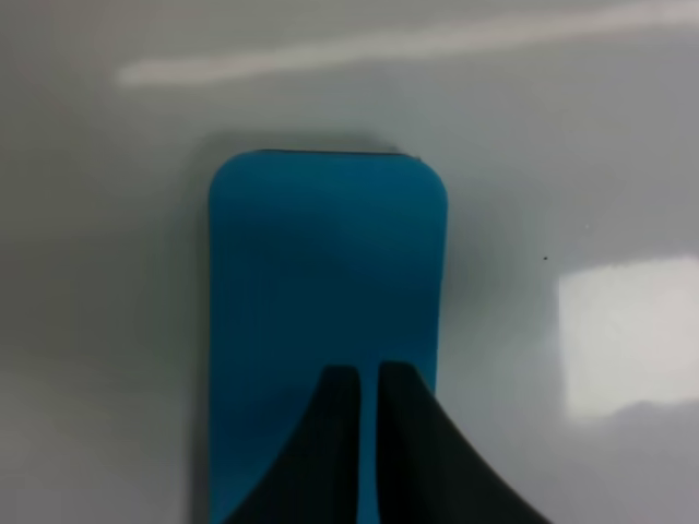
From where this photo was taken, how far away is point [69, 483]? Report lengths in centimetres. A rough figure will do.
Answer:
16
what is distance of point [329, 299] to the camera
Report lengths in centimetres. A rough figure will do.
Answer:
14
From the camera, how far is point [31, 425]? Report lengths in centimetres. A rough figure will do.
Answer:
16
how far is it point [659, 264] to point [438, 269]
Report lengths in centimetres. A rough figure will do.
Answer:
5
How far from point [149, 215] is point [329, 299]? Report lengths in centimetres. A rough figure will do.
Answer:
5
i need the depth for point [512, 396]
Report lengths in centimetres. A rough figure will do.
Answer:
16
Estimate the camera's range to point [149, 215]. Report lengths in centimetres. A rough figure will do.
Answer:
15
